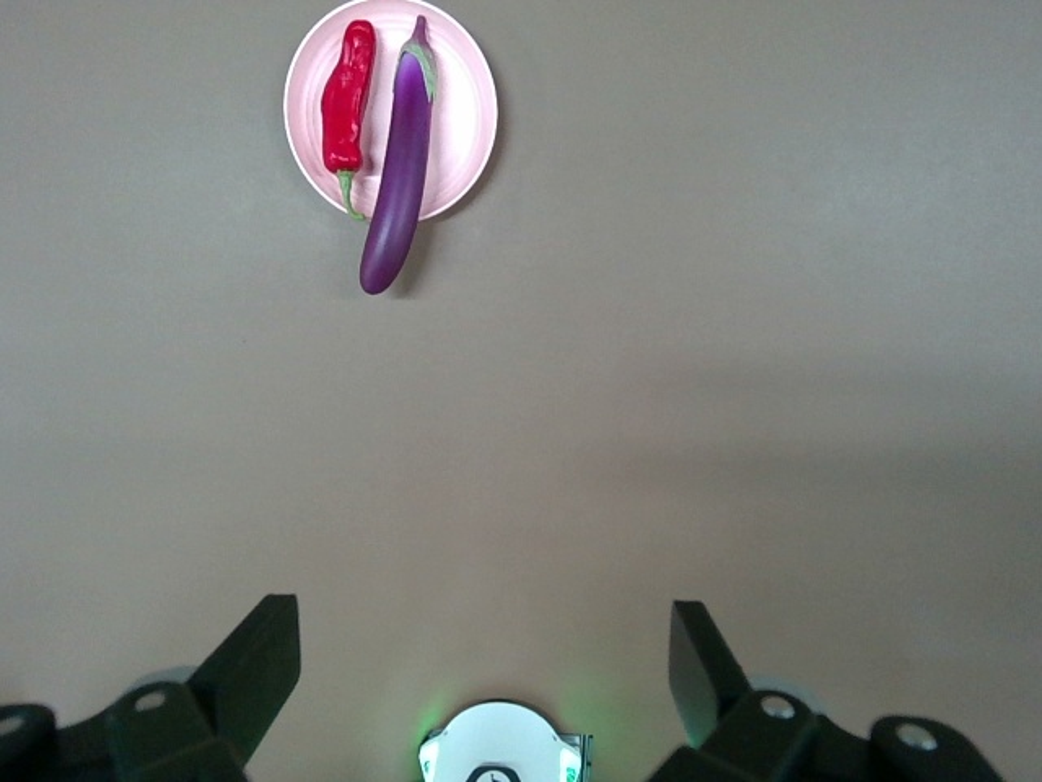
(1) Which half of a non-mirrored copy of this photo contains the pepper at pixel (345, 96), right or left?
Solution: left
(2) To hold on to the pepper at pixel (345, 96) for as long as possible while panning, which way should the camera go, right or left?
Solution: left
